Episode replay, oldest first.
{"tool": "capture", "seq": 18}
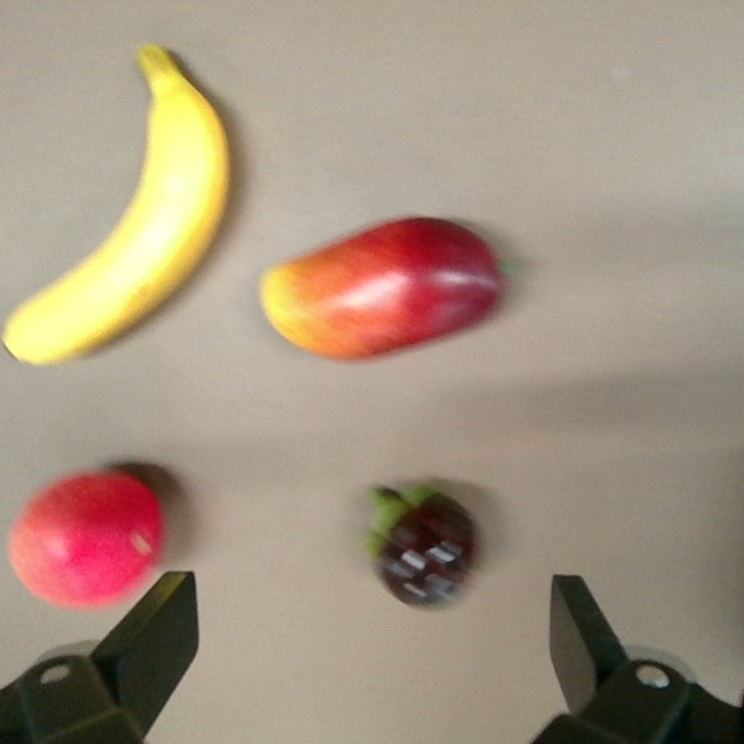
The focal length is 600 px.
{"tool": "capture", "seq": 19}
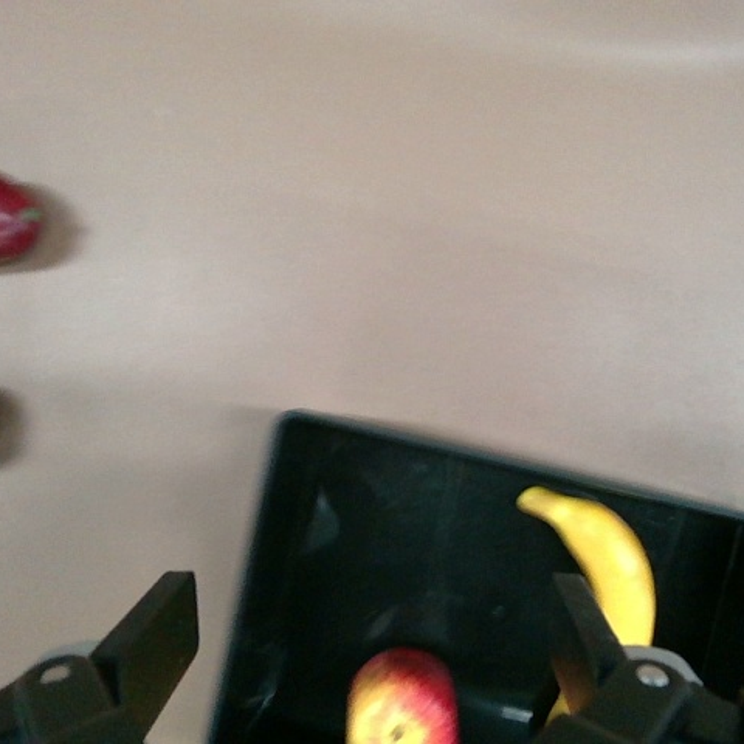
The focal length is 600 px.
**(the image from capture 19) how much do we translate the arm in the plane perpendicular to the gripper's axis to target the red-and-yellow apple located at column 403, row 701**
Needs 0.6 cm right and 14.9 cm down to point at the red-and-yellow apple located at column 403, row 701.

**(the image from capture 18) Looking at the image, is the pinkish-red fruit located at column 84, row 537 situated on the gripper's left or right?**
Left, as far as I can tell.

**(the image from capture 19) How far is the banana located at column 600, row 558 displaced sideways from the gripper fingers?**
About 12.9 cm right, I think.

